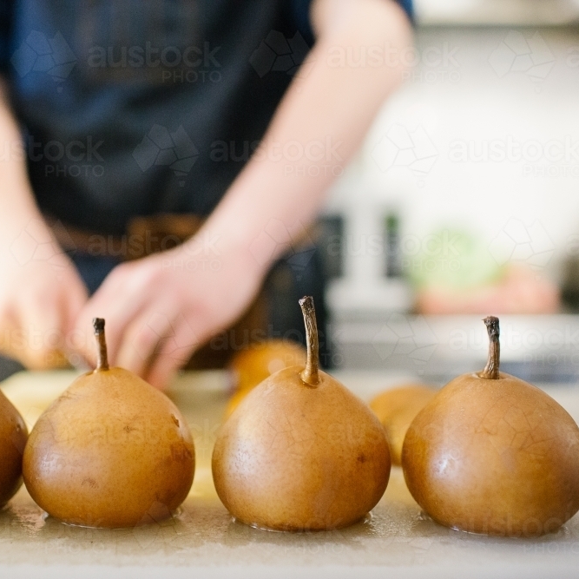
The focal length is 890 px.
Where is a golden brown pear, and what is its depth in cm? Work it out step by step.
Position in the image: (300, 450)
Opposite edges: (279, 529), (312, 302)
Apparent span = √((312 - 279)² + (529 - 302)²) = 229 px
Actual span ≈ 9.6 cm
Distance = focal length · actual span / apparent span = 890 · 9.6 / 229 = 37.3 cm
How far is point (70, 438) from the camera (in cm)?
37.7
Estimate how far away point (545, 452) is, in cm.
36.4
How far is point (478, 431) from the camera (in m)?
0.368
